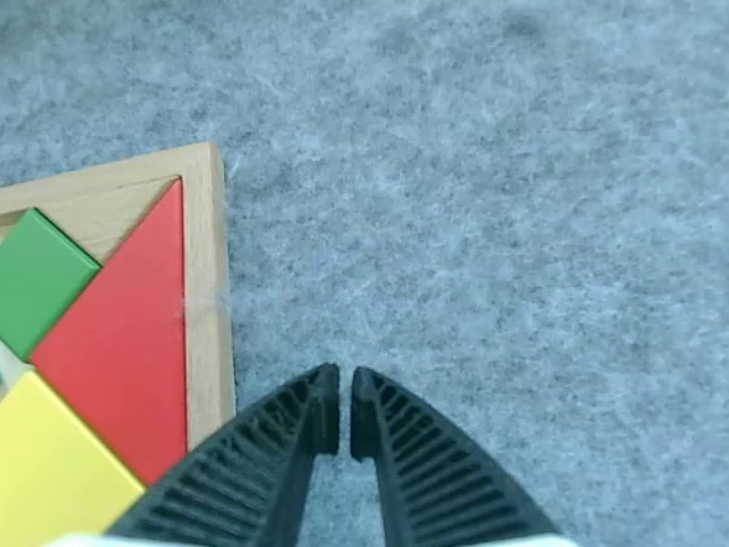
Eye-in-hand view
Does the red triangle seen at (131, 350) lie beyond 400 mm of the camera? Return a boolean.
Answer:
False
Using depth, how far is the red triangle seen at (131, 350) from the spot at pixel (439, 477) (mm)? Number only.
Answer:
102
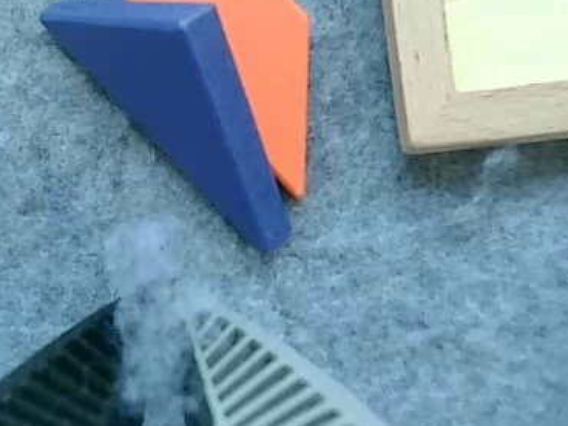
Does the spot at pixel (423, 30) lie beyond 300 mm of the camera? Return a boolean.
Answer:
False
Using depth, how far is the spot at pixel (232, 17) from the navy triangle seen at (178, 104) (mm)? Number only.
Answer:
23
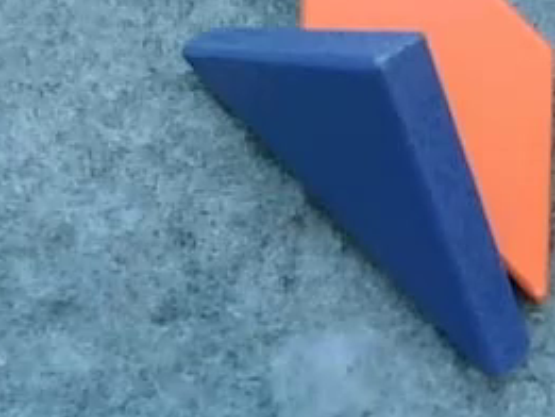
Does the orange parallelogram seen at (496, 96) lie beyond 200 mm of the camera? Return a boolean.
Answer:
False
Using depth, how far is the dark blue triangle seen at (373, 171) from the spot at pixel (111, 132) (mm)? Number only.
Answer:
49
